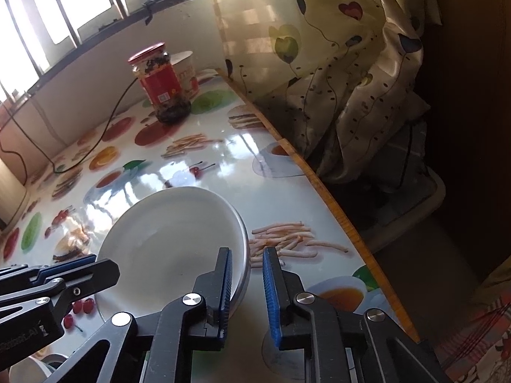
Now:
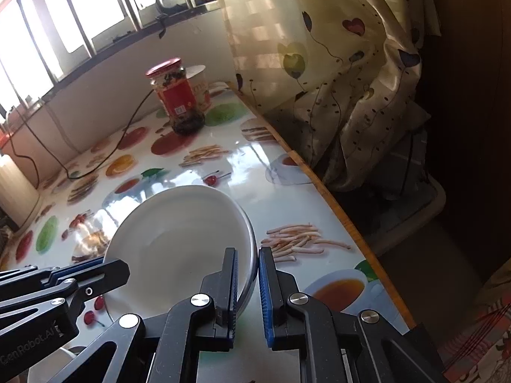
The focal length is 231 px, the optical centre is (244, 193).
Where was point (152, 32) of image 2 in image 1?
[138, 19]
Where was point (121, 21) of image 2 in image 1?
[108, 9]
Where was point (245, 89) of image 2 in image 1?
[235, 75]
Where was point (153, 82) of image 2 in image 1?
[135, 69]
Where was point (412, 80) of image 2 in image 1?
[413, 67]
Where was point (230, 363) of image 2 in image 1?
[212, 377]
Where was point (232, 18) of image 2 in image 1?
[221, 2]
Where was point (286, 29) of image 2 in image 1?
[277, 11]
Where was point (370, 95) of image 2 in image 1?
[369, 82]
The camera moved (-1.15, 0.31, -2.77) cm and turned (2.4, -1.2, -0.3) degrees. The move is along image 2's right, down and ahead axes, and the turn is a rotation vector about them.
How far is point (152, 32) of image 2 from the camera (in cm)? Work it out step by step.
Same point in image 1: (138, 19)
Lens distortion: too large to triangulate
Depth ≈ 43.5 cm
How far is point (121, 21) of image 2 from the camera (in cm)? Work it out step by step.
Same point in image 1: (108, 9)
Lens distortion: too large to triangulate
Depth ≈ 43.2 cm
